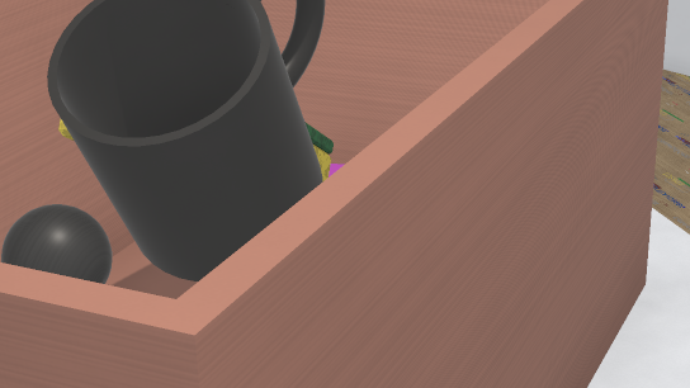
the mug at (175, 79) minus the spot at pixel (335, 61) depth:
-0.182m
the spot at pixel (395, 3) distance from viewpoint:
0.594m
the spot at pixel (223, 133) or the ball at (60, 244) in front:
the spot at pixel (223, 133)
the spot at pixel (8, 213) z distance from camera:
0.561m
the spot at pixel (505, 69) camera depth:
0.358m
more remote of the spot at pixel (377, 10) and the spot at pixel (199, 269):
the spot at pixel (377, 10)
